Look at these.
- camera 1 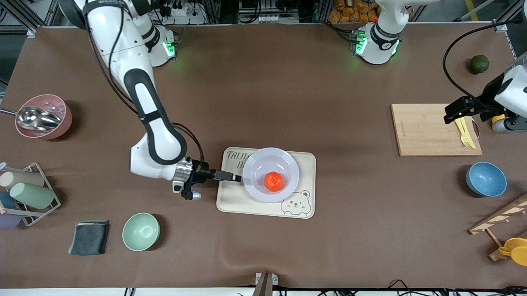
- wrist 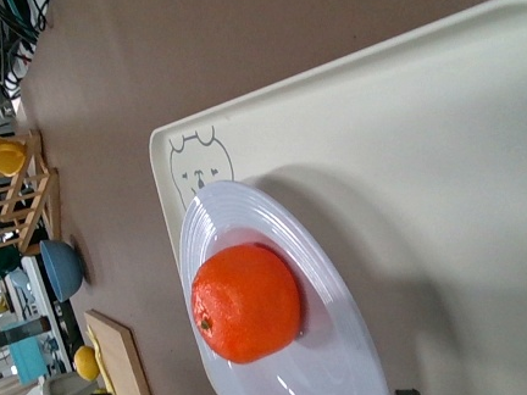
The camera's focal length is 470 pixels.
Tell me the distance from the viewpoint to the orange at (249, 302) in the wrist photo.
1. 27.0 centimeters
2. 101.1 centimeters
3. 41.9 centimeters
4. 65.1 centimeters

1.

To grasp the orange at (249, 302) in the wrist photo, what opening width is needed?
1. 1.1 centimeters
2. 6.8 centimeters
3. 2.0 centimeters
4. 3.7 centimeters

2.

